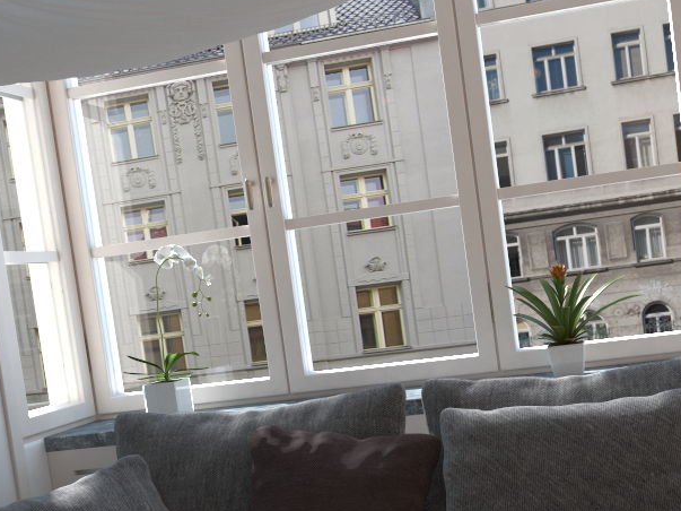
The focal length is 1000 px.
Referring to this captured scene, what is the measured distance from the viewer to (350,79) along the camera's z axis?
200ft

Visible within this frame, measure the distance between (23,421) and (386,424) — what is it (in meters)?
1.17

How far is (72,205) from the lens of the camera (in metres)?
3.43

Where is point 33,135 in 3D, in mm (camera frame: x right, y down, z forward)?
(-6200, -2406, 21085)

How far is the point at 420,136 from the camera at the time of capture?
196 ft

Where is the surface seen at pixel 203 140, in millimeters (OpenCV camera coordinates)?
(-8434, -7064, 63809)

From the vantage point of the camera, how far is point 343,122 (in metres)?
61.4

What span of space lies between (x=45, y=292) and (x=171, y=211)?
27.1 m

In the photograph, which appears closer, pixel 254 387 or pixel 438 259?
pixel 254 387

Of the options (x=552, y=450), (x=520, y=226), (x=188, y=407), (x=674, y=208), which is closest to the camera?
(x=552, y=450)

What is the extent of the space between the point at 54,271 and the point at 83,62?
20.7 meters

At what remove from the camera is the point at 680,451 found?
214 cm

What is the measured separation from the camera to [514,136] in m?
58.7

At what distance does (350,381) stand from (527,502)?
108cm

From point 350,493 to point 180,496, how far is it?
50 centimetres

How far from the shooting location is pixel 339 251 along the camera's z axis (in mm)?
61656

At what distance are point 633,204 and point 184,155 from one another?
27706 millimetres

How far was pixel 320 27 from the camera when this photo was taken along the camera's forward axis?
201 feet

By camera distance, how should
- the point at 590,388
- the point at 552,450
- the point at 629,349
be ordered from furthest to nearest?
the point at 629,349
the point at 590,388
the point at 552,450

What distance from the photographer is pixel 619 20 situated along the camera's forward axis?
5562 centimetres

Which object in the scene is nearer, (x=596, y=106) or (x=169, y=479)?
(x=169, y=479)

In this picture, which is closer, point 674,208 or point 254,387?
point 254,387

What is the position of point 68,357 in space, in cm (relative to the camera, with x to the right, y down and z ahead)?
(-561, 213, 2104)
